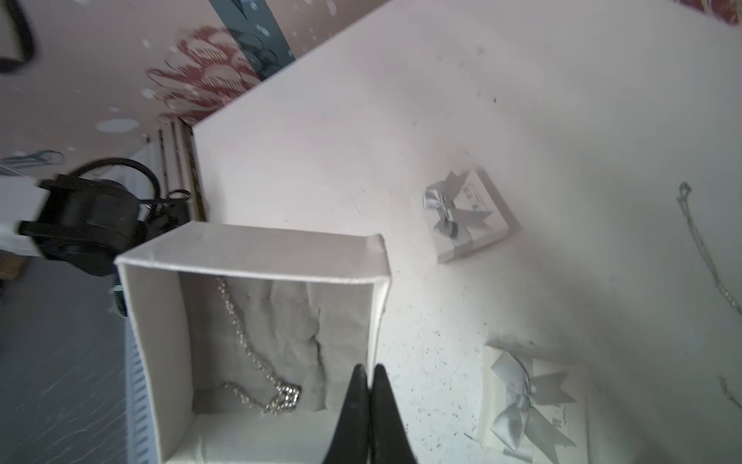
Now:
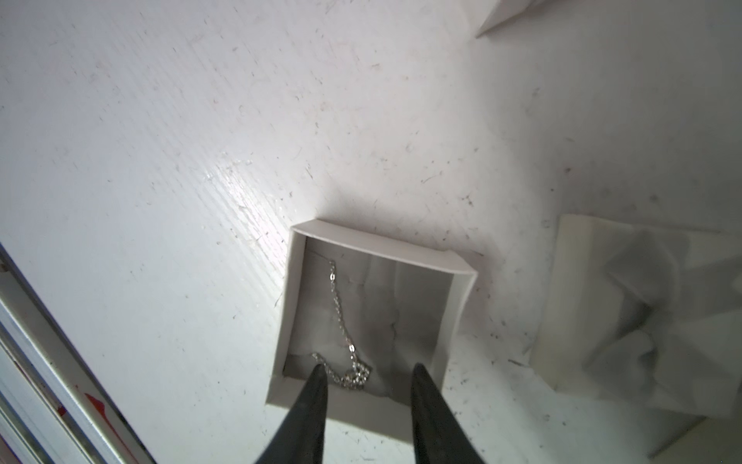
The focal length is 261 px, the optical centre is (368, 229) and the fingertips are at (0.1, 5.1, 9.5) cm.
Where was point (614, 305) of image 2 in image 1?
[503, 393]
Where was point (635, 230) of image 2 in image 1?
[502, 352]
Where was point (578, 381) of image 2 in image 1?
[492, 440]
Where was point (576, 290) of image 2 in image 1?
[487, 385]
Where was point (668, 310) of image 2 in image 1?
[528, 398]
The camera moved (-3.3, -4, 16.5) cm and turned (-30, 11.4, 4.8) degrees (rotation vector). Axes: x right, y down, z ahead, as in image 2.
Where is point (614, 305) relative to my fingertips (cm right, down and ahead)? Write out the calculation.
Same point in image 1: (503, 393)
Lens distortion: small
With the camera's turn undone = (503, 393) rotated by (30, -11.4, -4.8) degrees = (433, 226)
Shift in x = 433 − 614 = -181 px
Pixels from centre = 433 − 368 = 65 px
Depth = (focal length × move right − pixels from centre × move ahead) / shift = (261 × (-3.3) − 65 × 16.5) / (-181) = (-861.3 − 1072.5) / (-181) = -1933.8 / (-181) = 10.7 cm
Right of the camera ≈ 10.1 cm
Down from the camera ≈ 2.9 cm
From the fingertips = (right, down, depth) − fingertips = (10.1, 2.9, 10.7) − (0.1, 5.1, 9.5) = (10.0, -2.2, 1.2) cm
Between the fingers? no
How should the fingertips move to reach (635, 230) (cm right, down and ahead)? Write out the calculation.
Same point in image 1: (502, 352)
Lens distortion: small
With the camera's turn undone = (502, 352) rotated by (30, -11.4, -4.8) degrees = (436, 196)
Shift in x = 436 − 635 = -199 px
Pixels from centre = 436 − 368 = 68 px
Depth = (focal length × move right − pixels from centre × move ahead) / shift = (261 × (-3.3) − 68 × 16.5) / (-199) = (-861.3 − 1122) / (-199) = -1983.3 / (-199) = 10.0 cm
Right of the camera = (x − centre x) × depth / focal length = (635 − 368) × 10.0 / 261 = 10.2 cm
Down from the camera = (y − centre y) × depth / focal length = (230 − 229) × 10.0 / 261 = 0.0 cm
From the fingertips = (right, down, depth) − fingertips = (10.2, 0.0, 10.0) − (0.1, 5.1, 9.5) = (10.1, -5.1, 0.5) cm
Between the fingers? no
